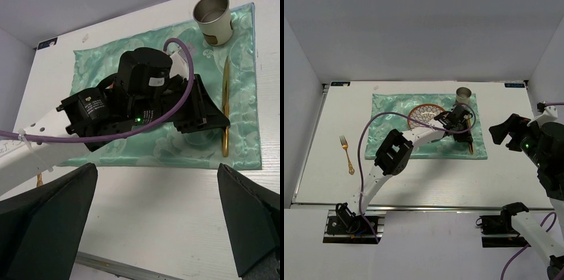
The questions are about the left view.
sideways move to the cup at pixel column 212, row 21 (cm; positive means right) = 9.9
gripper approach distance the knife at pixel column 225, row 87 (cm) = 32.3
TCP lateral offset to the knife at pixel column 225, row 87 (cm; use signs: + is right) = 13.1
the cup at pixel column 212, row 21 distance along gripper axis (cm) = 41.2
